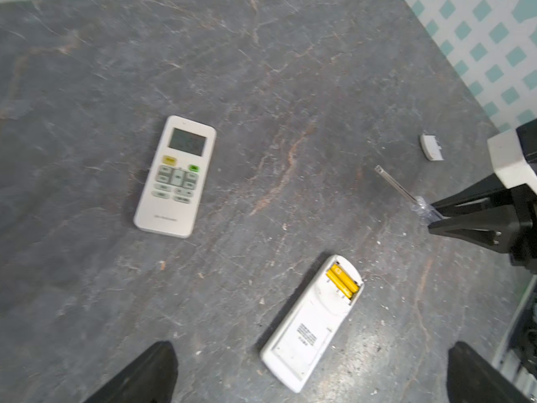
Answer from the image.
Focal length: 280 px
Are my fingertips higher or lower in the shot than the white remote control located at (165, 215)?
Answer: Lower
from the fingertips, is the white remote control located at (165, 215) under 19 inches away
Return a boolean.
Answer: True
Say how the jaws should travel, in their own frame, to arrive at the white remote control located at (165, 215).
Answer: Left 5.8 inches, down 2.0 inches and forward 7.5 inches
